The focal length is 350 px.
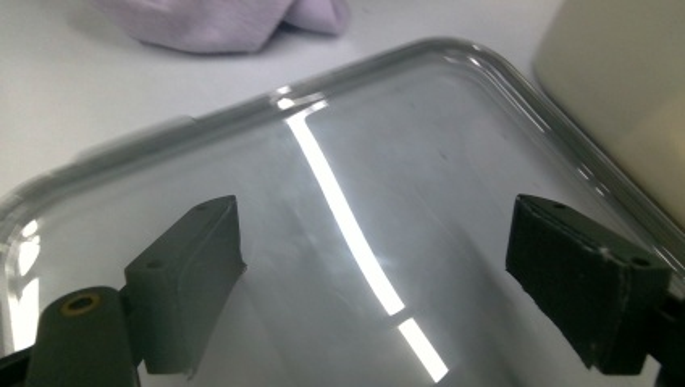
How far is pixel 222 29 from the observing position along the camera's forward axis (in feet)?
0.50

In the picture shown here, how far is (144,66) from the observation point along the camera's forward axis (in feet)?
0.48

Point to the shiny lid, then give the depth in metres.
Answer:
(364, 162), 0.127 metres

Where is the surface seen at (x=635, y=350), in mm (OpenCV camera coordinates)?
(51, 28, 61)

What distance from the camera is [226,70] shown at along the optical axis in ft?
0.48

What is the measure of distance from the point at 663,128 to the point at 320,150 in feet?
0.36

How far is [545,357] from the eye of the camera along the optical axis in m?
0.10

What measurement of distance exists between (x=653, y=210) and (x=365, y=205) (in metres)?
0.10

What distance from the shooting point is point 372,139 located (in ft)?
0.43

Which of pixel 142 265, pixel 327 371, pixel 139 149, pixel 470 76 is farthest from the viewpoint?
pixel 470 76

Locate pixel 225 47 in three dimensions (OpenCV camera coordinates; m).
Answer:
(-0.050, -0.062, 0.150)

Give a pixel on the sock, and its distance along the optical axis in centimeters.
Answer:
(218,24), 15.2 centimeters

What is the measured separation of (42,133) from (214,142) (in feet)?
0.21

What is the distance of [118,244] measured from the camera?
0.11 metres

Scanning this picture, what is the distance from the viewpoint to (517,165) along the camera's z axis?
129 millimetres

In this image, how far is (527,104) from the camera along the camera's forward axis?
14.1 cm

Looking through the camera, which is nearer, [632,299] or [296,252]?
[632,299]

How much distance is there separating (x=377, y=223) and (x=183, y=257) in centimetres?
6.8

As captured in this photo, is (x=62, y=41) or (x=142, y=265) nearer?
(x=142, y=265)
